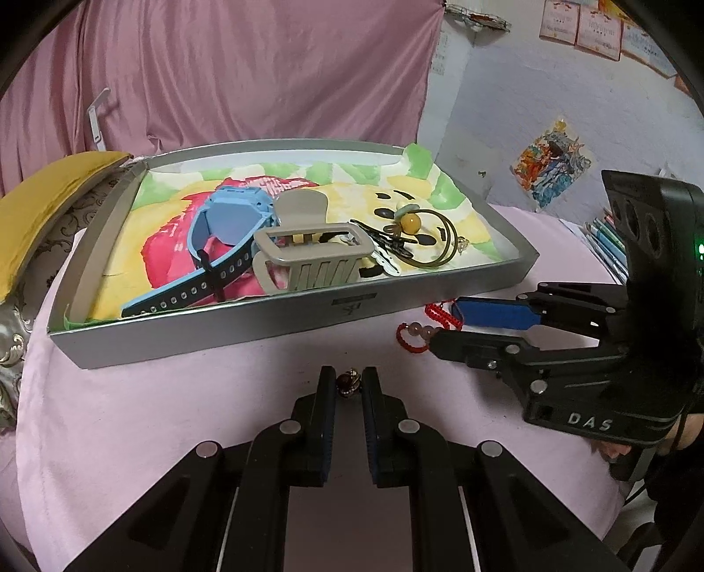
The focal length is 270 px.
viewer distance to the pink cloth at 176,419 = 100 mm.
closer one (the spot at pixel 222,269, the colourful paper at 167,245) = The spot at pixel 222,269.
the tray at 281,317 or the spot at pixel 496,379 in front = The tray at 281,317.
distance the pink cloth at 176,419 to the tray at 281,317 = 72 mm.
the colourful paper at 167,245 distance from the spot at pixel 222,269 = 91 mm.
the spot at pixel 334,133/the spot at pixel 455,174 closer to camera = The spot at pixel 334,133.
the spot at pixel 469,301 vs the spot at pixel 401,491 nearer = The spot at pixel 401,491.
